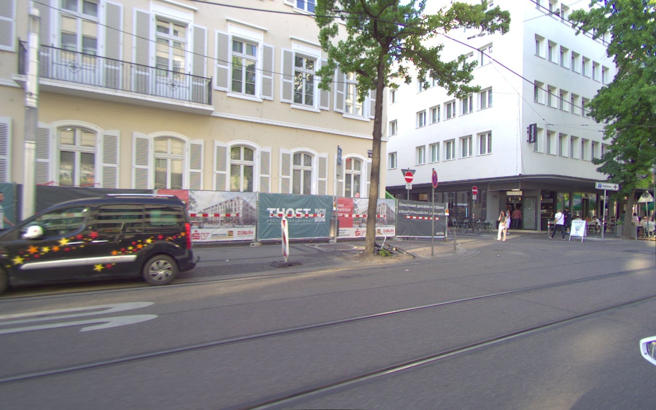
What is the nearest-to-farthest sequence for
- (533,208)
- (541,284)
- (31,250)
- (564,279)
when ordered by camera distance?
(31,250), (541,284), (564,279), (533,208)

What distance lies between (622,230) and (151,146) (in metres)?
26.5

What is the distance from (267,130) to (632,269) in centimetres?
1274

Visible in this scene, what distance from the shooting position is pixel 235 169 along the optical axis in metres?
13.5

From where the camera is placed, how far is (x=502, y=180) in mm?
23722

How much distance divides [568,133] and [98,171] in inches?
1197

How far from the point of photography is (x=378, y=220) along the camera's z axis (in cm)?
1615

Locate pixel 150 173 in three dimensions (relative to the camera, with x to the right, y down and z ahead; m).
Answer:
(-6.36, -1.16, 11.92)

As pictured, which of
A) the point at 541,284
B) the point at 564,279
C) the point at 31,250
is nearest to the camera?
the point at 31,250

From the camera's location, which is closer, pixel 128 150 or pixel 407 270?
pixel 407 270

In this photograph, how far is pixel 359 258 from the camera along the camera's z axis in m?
10.4

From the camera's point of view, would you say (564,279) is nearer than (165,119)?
Yes

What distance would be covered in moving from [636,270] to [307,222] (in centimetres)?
1056

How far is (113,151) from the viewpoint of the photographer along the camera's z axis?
11.2 meters

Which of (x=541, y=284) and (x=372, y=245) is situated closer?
(x=541, y=284)

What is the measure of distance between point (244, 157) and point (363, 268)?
7.42 metres

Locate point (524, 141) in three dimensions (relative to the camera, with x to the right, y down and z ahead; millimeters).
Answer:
(13301, -4359, 23006)

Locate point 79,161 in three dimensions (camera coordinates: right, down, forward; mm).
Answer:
(-8167, -1438, 10963)

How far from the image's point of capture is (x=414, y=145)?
3139 cm

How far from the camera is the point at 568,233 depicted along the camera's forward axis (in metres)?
21.5

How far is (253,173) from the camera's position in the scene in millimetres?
13769

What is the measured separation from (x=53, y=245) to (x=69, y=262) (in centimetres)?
41

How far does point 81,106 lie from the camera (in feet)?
35.3
